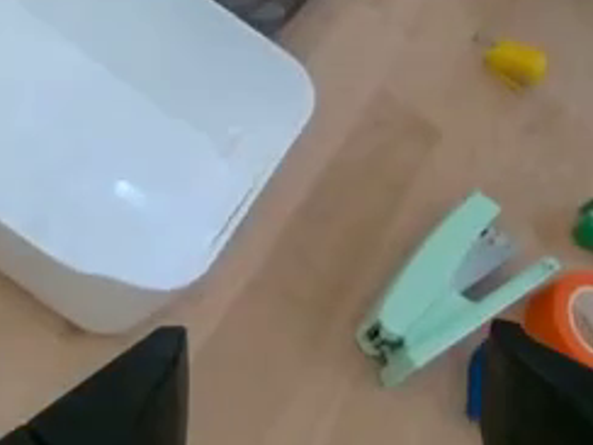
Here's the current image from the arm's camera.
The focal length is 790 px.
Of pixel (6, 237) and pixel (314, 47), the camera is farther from pixel (314, 47).
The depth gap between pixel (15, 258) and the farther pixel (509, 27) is 10.0 in.
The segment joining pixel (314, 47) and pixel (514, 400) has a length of 16.0 in.
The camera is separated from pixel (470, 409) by 15.9 in.
